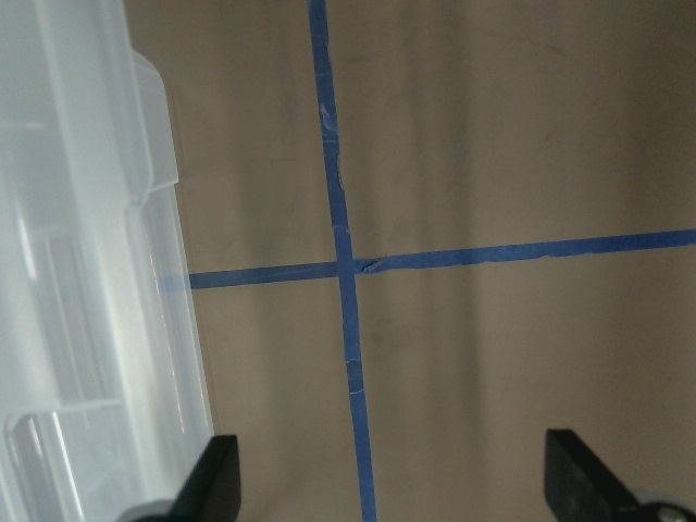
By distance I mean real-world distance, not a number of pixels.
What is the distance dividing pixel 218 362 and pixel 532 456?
0.721ft

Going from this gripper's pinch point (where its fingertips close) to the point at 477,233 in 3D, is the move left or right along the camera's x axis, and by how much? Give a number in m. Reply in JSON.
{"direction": "right", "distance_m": 0.066}

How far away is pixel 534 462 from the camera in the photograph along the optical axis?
343mm

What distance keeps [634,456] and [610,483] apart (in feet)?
0.902

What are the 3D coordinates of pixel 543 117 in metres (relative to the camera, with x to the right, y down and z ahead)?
(0.111, -0.082, 0.291)

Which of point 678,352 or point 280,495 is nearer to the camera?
point 678,352

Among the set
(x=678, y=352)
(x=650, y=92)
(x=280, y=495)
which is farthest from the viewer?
(x=280, y=495)

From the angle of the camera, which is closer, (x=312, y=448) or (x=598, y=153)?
(x=598, y=153)

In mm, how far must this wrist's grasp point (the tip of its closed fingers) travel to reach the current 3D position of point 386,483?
212

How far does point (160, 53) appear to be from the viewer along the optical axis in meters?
0.287

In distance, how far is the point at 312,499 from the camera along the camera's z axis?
354mm

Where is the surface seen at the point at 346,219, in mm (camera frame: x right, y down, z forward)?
(-2, -25, 307)

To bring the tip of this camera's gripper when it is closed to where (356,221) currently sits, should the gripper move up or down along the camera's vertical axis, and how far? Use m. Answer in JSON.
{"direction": "up", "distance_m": 0.082}

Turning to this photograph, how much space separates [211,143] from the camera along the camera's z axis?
0.978 ft

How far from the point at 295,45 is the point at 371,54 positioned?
4.3 centimetres

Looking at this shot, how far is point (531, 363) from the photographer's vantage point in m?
0.326

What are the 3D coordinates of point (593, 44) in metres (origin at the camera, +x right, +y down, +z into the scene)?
(0.136, -0.121, 0.281)

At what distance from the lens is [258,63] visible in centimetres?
28.7

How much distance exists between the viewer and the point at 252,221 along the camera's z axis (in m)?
0.309

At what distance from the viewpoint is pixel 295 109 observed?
0.293m

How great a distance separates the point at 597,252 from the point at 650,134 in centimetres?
7.4

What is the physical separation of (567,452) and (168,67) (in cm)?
27.7

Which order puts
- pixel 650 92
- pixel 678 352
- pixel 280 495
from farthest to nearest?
pixel 280 495
pixel 678 352
pixel 650 92

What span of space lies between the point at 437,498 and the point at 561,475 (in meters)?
0.244

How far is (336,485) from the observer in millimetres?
350

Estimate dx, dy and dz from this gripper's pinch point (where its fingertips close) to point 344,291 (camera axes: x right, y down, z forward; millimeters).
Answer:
(-16, -38, 158)

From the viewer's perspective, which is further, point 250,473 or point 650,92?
point 250,473
